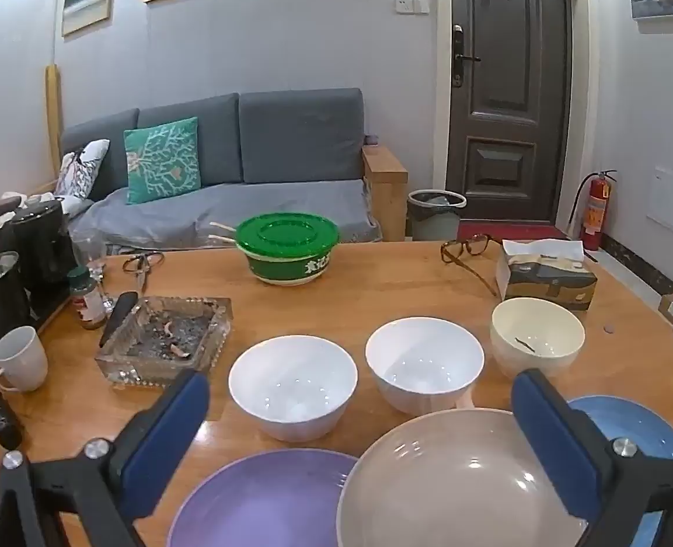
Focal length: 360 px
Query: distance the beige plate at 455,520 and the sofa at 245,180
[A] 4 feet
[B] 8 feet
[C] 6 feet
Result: [C] 6 feet
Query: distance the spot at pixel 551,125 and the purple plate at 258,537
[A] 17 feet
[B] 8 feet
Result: [B] 8 feet
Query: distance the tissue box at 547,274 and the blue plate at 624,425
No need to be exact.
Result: 1 foot
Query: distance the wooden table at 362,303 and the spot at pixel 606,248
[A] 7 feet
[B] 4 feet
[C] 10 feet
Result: [A] 7 feet
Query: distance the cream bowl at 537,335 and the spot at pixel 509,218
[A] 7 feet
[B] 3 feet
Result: [A] 7 feet
